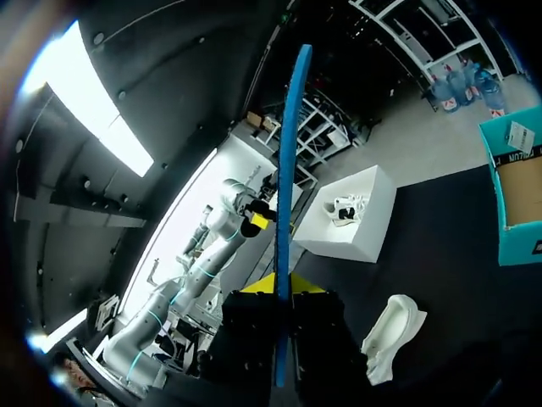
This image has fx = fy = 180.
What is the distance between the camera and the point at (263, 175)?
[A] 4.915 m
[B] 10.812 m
A
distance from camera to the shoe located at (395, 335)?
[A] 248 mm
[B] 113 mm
A
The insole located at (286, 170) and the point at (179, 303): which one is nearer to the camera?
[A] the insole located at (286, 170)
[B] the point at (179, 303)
A
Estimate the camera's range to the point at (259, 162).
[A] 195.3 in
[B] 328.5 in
A
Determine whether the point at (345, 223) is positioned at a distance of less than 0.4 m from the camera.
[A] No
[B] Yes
A
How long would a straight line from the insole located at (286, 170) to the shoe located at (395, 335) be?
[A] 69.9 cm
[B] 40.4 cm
B
